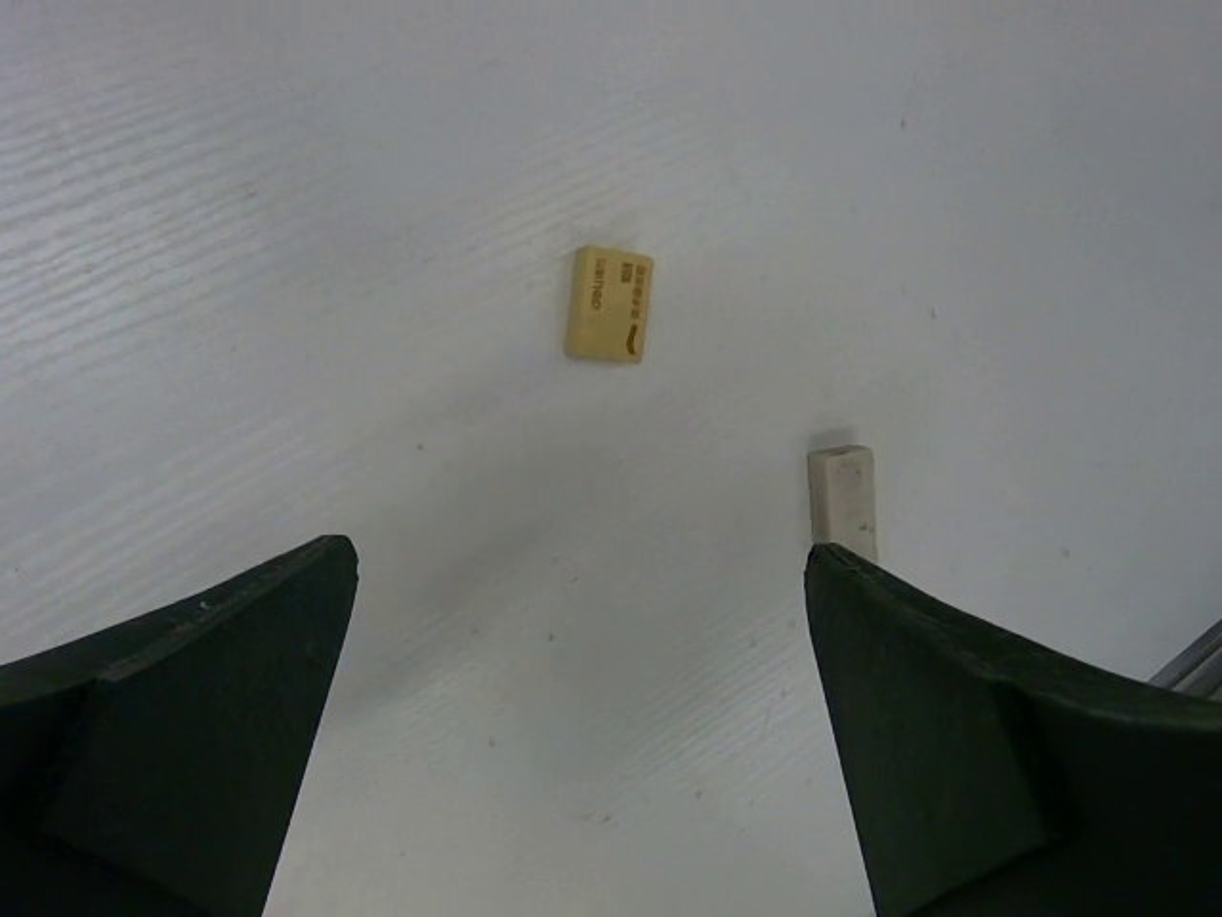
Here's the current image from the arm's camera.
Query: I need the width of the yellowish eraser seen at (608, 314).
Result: 2.4 cm.
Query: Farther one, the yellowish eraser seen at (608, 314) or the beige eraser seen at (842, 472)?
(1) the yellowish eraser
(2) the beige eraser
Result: (2) the beige eraser
